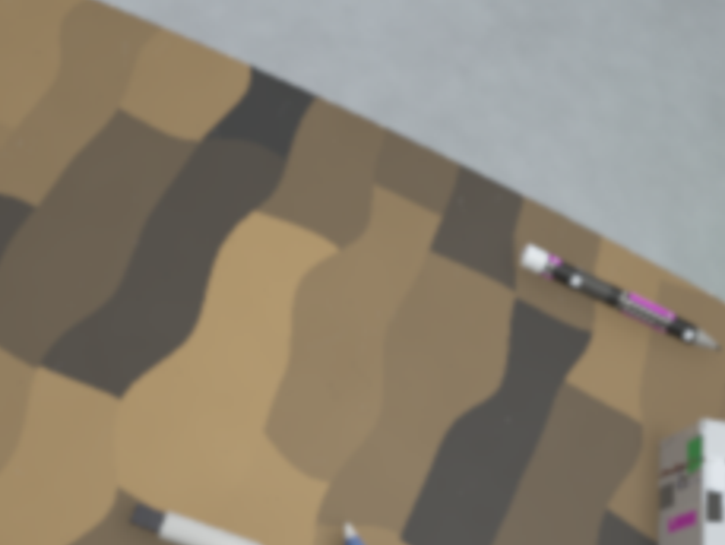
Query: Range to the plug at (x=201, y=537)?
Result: Somewhere near 32.1 cm.
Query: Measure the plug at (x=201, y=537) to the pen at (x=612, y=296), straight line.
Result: Around 21.9 cm.
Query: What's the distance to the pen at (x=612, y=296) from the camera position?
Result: Its depth is about 41.5 cm.
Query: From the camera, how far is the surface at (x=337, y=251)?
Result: Maybe 39.8 cm.
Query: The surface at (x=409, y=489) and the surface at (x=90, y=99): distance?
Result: roughly 22.7 cm
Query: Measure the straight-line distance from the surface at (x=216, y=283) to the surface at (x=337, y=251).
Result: roughly 5.6 cm
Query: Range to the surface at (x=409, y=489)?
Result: Depth: 36.1 cm.
